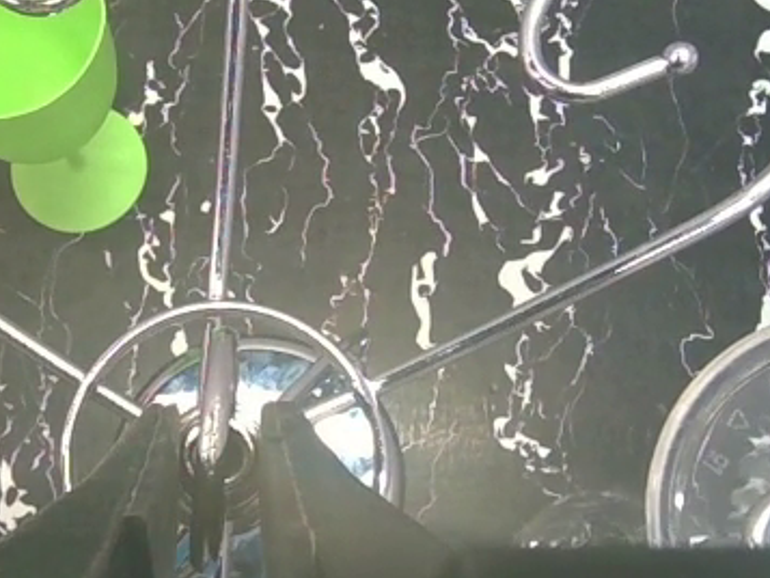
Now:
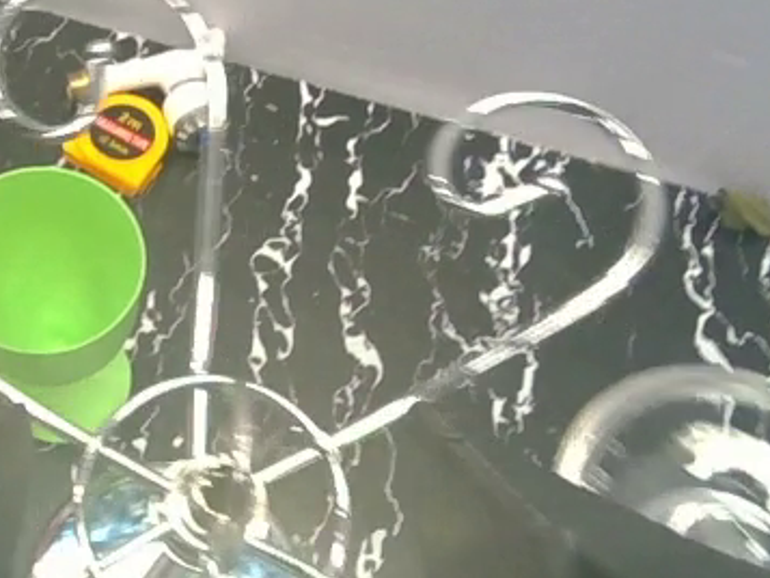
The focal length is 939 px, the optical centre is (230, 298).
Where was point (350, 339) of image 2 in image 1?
[365, 66]
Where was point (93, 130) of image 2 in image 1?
out of view
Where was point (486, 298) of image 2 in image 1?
out of view
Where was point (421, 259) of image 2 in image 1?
out of view
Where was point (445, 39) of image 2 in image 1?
out of view
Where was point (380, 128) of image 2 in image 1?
out of view
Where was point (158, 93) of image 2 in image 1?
out of view
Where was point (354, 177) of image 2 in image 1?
out of view
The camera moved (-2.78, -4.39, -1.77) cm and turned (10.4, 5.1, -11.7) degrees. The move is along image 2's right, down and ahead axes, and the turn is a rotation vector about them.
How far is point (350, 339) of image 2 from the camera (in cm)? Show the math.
Same point in image 1: (365, 66)
Lens distortion: small
Corrected for the turn = (365, 66) rotated by (-10.4, -5.1, 11.7) degrees = (304, 264)
Parallax in y = 264 − 339 = -75 px
Pixels from centre = 264 − 298 = -34 px
Depth = (focal length × move down − pixels from centre × move ahead) / parallax = (939 × (-4.39) − (-34) × (-1.77)) / (-75) = (-4122.21 − 60.18) / (-75) = -4182.39 / (-75) = 55.8 cm
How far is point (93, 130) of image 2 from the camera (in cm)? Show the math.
Same point in image 1: out of view, so can't triangulate
Depth by eye ≈ 57.5 cm
